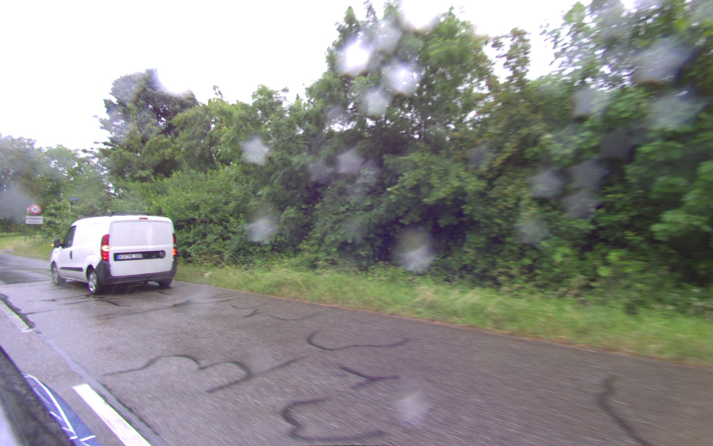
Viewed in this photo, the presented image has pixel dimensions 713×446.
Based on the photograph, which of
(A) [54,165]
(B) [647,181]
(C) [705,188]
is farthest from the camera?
(A) [54,165]

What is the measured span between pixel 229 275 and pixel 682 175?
938 cm

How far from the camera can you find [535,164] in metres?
7.33

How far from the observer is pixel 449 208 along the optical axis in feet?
26.0

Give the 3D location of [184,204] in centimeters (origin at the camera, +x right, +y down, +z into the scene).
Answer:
(-555, -56, 1239)

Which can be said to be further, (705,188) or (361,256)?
(361,256)

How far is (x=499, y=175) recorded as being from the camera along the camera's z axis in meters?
7.64

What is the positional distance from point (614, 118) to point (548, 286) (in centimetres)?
312

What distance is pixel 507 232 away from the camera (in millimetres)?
7468

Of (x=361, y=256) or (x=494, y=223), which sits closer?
(x=494, y=223)

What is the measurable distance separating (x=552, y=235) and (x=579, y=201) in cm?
150

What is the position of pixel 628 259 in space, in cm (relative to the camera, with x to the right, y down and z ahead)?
(476, 64, 635)

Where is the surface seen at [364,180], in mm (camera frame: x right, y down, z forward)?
(339, -1012, 9396)

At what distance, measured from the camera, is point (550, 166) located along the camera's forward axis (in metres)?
7.48

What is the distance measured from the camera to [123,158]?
20063 mm

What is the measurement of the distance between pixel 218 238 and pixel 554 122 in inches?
359

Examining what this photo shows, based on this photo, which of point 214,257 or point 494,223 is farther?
point 214,257

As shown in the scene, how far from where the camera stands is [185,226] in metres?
12.4

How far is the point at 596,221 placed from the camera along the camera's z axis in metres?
6.37

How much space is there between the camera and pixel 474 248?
7359mm

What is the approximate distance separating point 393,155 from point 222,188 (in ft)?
18.2

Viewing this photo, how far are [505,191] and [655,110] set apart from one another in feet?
8.44

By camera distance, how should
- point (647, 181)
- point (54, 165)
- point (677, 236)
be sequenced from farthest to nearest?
point (54, 165) > point (647, 181) > point (677, 236)
